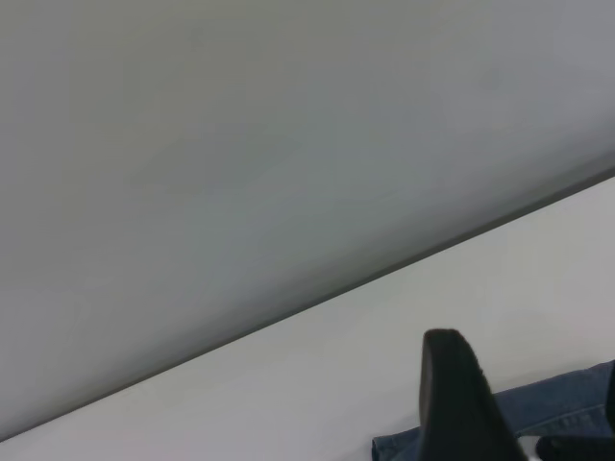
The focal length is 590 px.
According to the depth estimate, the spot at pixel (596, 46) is 19.7 inches from the camera.
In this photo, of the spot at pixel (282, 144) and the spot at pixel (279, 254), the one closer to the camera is the spot at pixel (282, 144).
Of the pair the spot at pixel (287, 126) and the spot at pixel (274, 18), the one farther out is the spot at pixel (287, 126).
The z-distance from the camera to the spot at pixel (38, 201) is 17.0 inches.
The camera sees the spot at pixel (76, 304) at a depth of 21.1 inches.
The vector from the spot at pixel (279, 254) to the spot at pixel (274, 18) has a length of 10.0 inches.
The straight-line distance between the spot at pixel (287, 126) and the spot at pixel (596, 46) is 10.7 inches.
